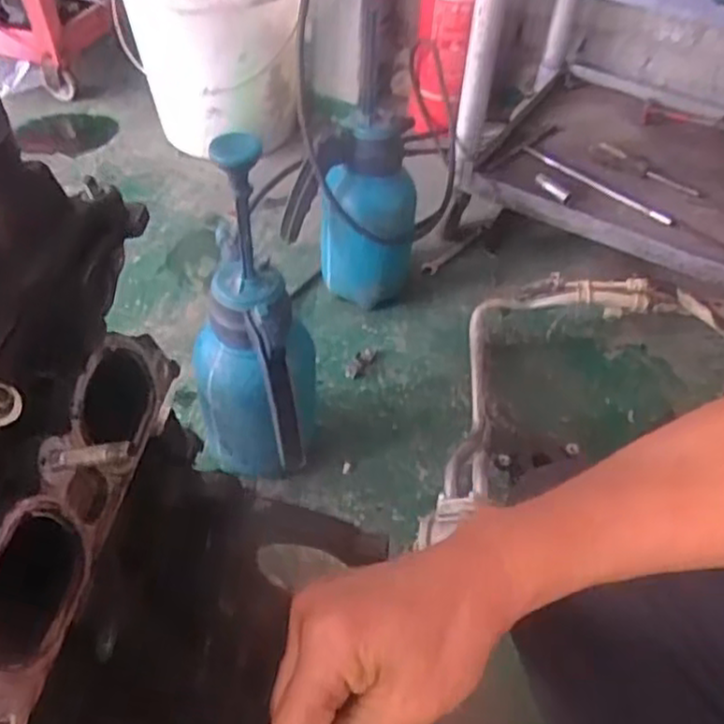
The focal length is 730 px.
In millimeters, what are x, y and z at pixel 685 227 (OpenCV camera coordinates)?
(484, -201, 1091)

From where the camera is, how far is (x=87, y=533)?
11.47 inches

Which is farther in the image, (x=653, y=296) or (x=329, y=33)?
(x=329, y=33)

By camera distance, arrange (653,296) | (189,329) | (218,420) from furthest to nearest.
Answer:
(189,329)
(653,296)
(218,420)

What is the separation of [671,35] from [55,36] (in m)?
1.09

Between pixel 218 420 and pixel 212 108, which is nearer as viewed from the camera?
pixel 218 420

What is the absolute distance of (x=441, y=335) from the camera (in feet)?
3.60

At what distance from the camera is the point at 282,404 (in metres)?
0.73

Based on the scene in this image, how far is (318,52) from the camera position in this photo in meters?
1.40

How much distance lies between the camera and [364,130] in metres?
0.92

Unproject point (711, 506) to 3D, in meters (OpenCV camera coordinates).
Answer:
(0.157, 0.065, 0.325)

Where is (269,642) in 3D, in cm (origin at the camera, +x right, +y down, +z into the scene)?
(-6.0, 18.3, 47.3)

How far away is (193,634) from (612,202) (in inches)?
36.54

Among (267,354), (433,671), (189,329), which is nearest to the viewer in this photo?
(433,671)

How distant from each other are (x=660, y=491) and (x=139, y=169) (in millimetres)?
1284

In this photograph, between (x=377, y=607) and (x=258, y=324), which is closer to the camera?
(x=377, y=607)

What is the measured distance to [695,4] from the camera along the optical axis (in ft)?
2.89

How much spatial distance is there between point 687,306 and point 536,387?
22.6 centimetres

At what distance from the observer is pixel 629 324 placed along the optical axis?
1096 millimetres

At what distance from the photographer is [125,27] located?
118.1cm

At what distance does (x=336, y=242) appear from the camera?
99.2cm

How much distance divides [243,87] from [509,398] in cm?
68.9

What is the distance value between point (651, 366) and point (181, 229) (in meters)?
0.79
